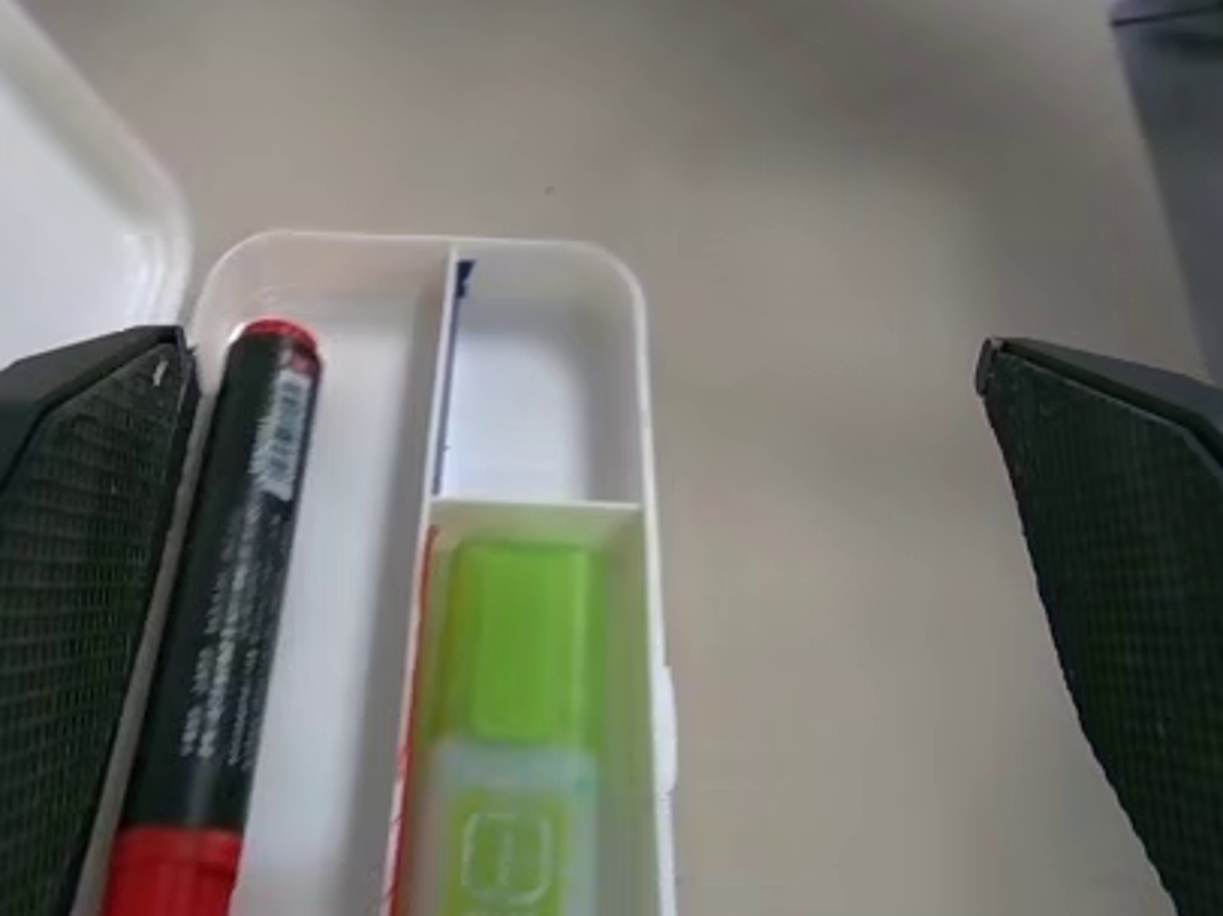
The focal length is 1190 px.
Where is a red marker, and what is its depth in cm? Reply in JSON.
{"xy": [179, 848], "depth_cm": 17.4}
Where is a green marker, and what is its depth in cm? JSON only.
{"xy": [498, 908], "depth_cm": 16.6}
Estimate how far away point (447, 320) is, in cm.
24.2
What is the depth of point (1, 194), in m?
0.20
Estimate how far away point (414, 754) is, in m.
0.18
